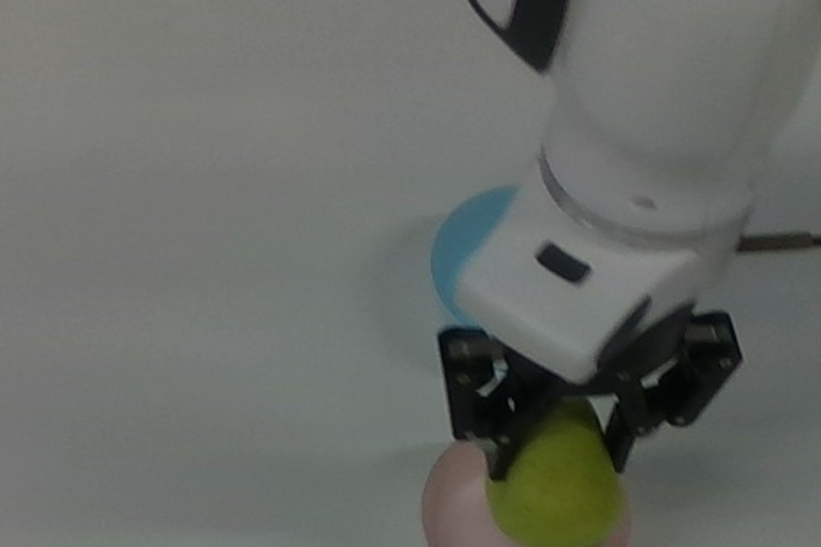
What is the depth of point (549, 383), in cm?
71.5
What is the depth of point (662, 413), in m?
0.77
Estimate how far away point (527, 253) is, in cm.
60.2
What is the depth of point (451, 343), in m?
0.71
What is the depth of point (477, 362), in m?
0.71
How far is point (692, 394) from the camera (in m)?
0.74
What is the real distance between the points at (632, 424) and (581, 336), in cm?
18.0
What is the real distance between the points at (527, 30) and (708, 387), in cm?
22.6
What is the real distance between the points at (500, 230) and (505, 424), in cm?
15.8
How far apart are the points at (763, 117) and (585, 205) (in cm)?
7.8
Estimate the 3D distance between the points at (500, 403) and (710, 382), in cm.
10.0
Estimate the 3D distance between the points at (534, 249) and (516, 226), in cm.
1.2
